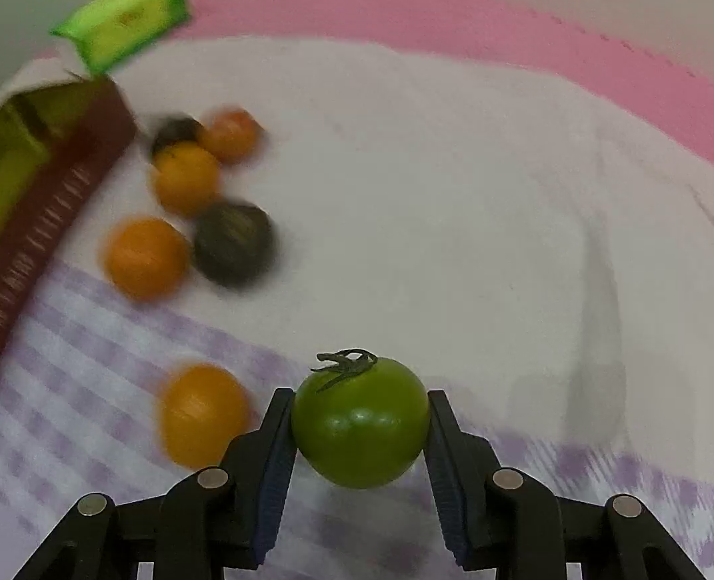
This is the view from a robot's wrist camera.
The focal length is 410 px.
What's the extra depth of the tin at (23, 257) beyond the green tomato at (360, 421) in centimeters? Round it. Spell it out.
Eight centimetres
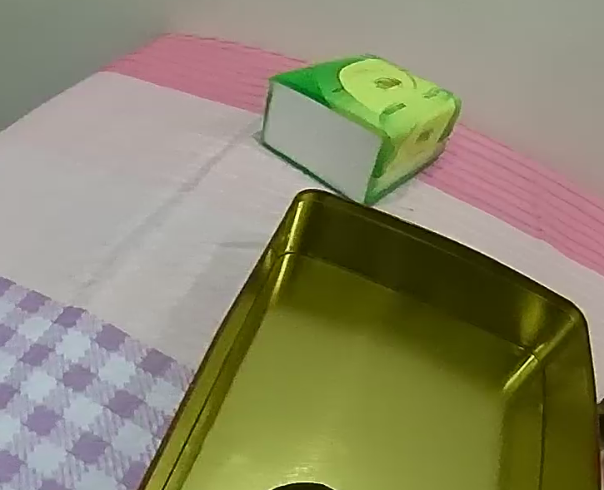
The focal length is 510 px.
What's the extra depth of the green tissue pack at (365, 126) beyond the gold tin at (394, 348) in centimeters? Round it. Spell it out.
Six centimetres
